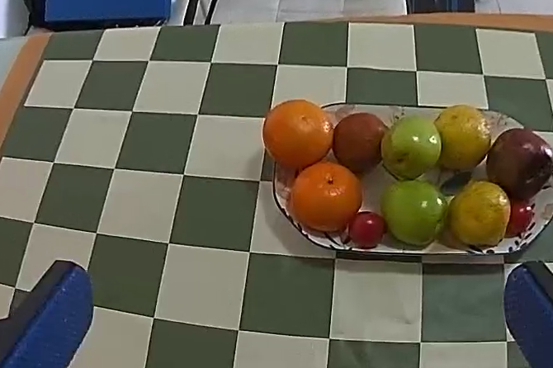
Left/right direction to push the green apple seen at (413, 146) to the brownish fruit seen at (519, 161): right.
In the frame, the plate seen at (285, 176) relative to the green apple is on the left.
